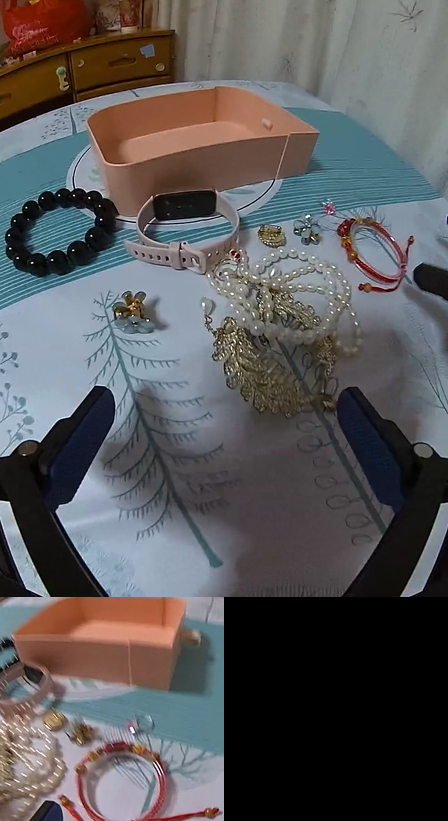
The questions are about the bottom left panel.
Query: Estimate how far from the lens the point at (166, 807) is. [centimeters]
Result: ~14.5 cm.
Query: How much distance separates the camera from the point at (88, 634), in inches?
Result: ~12.4 in.
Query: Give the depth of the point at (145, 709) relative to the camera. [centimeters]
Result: ~20.9 cm.
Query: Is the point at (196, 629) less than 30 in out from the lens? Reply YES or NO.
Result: YES.
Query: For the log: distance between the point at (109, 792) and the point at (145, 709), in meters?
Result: ~0.081 m.
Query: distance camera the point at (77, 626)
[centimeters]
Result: ~33.7 cm.
